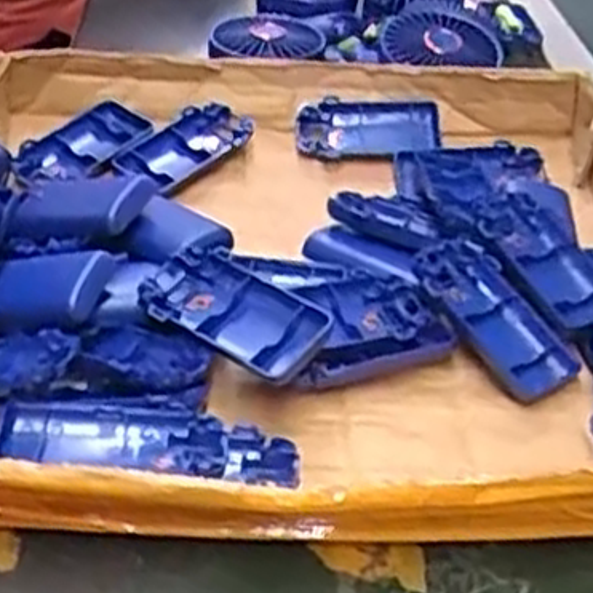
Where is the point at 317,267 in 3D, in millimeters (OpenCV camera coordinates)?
(11, -16, 579)

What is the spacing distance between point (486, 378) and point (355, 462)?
3.50 inches

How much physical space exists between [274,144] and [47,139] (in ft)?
0.488

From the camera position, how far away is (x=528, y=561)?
0.452 m

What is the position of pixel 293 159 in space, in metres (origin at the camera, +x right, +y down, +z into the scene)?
(-0.002, -0.091, 0.694)

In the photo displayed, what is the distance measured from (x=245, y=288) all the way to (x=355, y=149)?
0.665 ft

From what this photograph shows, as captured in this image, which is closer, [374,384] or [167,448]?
[167,448]

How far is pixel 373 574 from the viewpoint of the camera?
17.46 inches

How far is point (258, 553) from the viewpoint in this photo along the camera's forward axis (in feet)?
1.458

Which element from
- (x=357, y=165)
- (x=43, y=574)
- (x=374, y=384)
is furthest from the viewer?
(x=357, y=165)

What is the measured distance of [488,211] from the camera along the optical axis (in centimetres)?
59.4

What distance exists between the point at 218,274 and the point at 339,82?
22.8cm

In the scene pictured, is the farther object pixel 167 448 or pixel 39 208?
pixel 39 208

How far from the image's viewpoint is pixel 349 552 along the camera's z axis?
448mm

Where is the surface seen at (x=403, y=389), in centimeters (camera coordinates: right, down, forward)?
(5.2, 4.4, 52.3)

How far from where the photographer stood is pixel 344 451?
0.492 metres

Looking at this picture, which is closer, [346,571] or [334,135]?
[346,571]

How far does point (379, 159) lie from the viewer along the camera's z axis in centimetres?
68.0

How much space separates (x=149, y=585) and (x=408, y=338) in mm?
180

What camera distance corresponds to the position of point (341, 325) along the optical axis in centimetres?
53.0

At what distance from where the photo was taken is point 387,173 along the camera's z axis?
0.674m

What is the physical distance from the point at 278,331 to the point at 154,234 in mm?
94

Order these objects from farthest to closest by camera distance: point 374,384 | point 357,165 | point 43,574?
point 357,165
point 374,384
point 43,574
